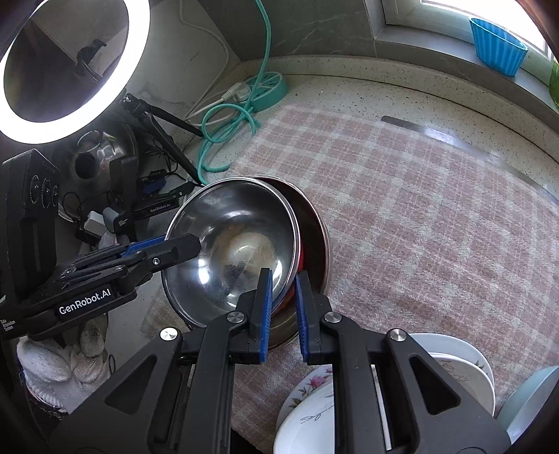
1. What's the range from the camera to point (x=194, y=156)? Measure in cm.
Depth: 41.2 cm.
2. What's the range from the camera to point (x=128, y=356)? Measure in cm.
Depth: 28.8 cm.
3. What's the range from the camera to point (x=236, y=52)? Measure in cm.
Depth: 42.5 cm.
